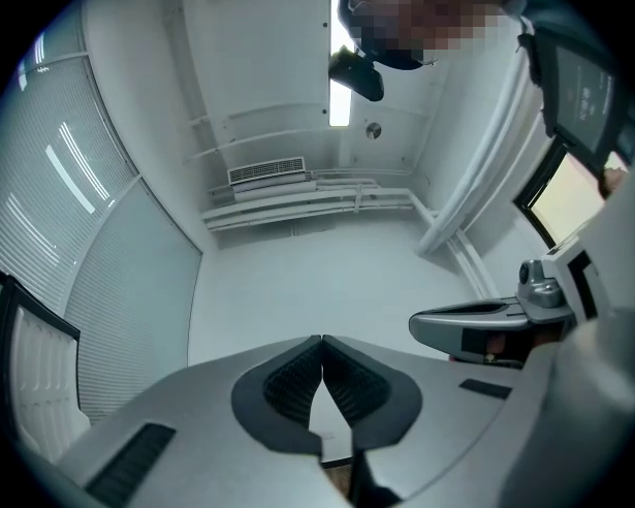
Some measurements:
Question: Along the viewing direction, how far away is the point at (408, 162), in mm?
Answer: 2125

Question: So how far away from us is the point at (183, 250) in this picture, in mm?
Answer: 1336

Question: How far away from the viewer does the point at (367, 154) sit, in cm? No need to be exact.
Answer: 202

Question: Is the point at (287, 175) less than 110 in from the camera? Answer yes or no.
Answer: yes

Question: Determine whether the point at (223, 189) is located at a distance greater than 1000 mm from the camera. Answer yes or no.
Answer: yes

